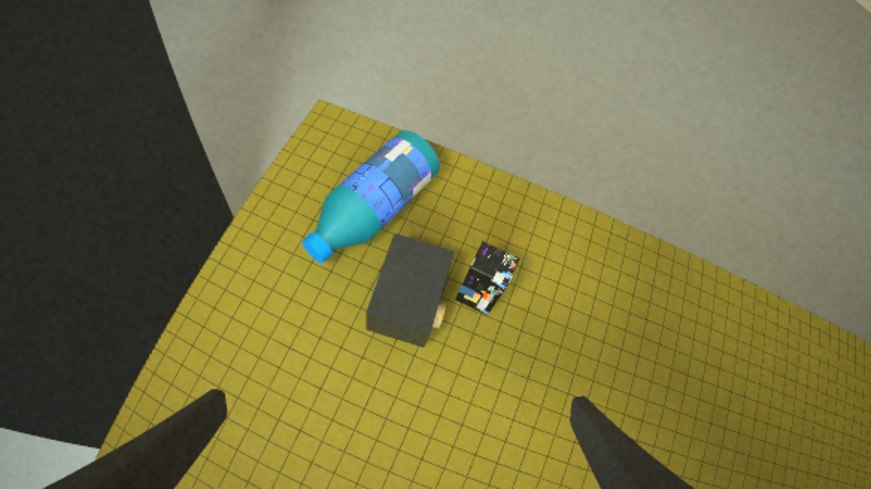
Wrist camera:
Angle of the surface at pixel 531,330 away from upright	90°
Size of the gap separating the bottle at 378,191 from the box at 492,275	94 mm
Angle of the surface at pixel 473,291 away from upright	0°
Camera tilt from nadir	27°
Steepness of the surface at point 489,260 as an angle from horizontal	0°
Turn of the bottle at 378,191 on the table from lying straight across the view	52°
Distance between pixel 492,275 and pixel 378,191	141 mm
